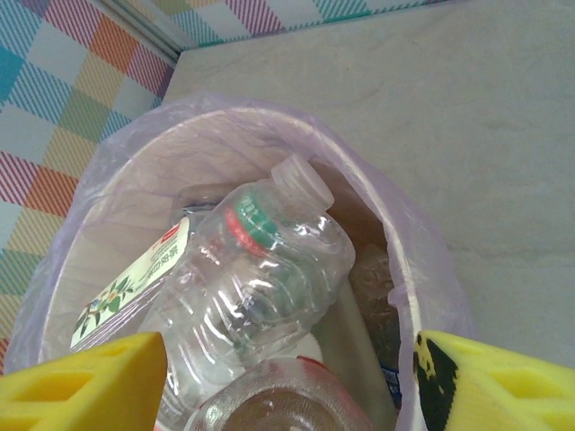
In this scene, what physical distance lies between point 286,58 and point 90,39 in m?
0.43

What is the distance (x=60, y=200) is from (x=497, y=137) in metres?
0.79

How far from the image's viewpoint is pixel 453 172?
421 mm

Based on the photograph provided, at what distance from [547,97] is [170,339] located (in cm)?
45.3

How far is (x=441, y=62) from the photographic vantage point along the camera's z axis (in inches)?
18.48

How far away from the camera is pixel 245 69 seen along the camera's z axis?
2.259 ft

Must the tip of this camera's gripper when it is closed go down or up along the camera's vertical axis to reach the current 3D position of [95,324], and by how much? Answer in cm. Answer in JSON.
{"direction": "down", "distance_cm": 3.5}

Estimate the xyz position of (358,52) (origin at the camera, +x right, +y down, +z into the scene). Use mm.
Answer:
(118, -257, 550)

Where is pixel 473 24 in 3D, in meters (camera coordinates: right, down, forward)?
(0.250, -0.253, 0.460)

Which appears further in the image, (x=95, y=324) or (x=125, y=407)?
(x=95, y=324)

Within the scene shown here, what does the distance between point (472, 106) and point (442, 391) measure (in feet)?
1.44

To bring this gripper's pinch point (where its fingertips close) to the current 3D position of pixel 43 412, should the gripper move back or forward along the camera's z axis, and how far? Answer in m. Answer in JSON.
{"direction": "back", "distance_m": 0.035}

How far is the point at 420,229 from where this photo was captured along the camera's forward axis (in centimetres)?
14.3

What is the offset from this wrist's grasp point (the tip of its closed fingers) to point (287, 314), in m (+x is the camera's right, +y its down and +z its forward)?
(0.000, 0.013, 0.082)

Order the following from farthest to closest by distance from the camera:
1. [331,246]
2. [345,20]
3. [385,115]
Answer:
[345,20], [385,115], [331,246]

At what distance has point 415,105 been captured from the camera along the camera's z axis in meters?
0.47

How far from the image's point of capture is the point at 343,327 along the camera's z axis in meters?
0.28

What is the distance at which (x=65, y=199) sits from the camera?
0.74 m

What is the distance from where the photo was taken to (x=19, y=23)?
635mm

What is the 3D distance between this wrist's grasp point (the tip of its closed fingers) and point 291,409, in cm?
5.3

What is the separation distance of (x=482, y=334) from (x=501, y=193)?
154mm

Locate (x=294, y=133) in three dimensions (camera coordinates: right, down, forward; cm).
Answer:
(0.6, -4.3, 18.4)

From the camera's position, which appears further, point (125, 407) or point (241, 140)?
point (241, 140)

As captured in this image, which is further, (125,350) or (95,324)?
(95,324)

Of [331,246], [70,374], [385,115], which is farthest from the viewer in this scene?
[385,115]

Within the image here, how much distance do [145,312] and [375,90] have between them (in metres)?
0.44

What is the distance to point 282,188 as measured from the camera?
0.20 metres
